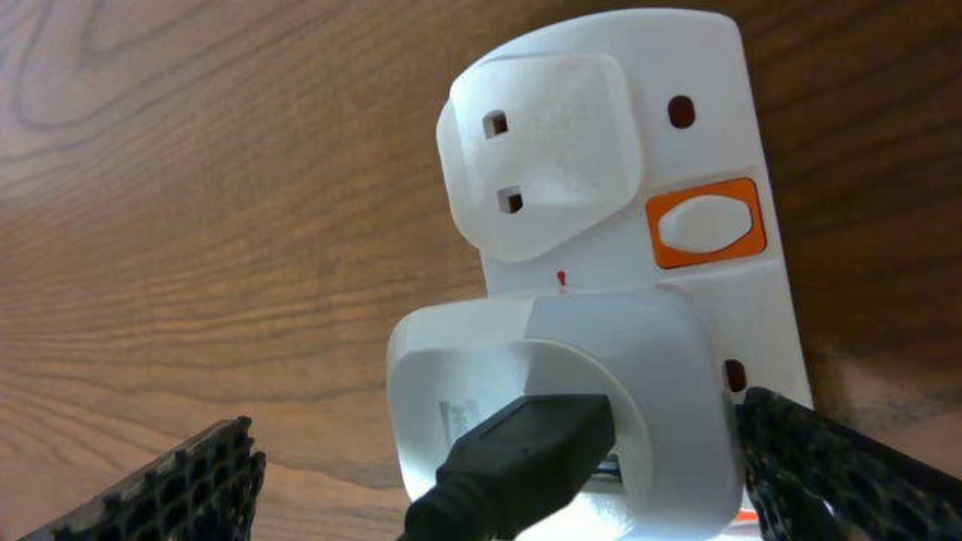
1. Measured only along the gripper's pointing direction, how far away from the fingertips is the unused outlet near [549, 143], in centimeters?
4 centimeters
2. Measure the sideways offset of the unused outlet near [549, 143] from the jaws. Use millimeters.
right 16 millimeters
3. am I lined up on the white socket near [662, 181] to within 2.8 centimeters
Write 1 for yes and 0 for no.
0
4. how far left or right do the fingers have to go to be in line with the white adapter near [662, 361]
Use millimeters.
right 29 millimeters
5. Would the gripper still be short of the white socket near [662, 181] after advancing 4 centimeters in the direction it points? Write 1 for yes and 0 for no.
0
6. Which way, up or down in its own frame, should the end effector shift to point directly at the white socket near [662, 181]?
up
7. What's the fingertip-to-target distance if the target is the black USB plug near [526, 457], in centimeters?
4 centimeters
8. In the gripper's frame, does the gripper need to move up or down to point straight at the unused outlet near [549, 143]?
up
